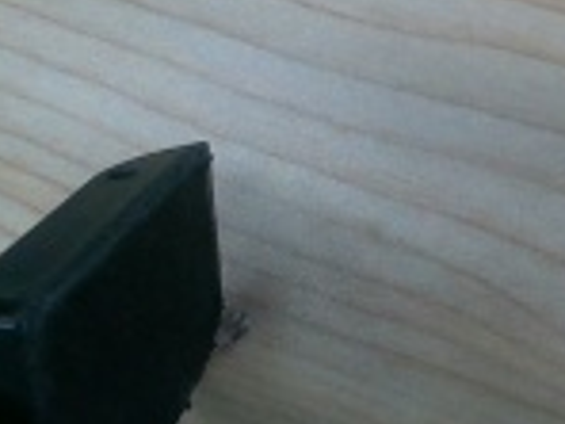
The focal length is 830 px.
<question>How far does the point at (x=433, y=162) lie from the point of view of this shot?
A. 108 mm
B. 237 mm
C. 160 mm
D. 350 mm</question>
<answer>A</answer>
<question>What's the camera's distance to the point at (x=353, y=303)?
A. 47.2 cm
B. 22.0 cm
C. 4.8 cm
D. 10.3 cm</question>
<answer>D</answer>
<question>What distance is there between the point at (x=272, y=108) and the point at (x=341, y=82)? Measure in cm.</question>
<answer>1.0 cm</answer>
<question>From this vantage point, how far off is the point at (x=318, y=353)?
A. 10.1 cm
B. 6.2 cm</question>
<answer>A</answer>
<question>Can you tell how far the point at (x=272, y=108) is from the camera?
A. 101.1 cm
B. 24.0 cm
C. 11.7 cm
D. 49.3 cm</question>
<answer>C</answer>
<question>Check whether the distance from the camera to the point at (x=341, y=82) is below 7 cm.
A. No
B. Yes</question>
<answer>A</answer>
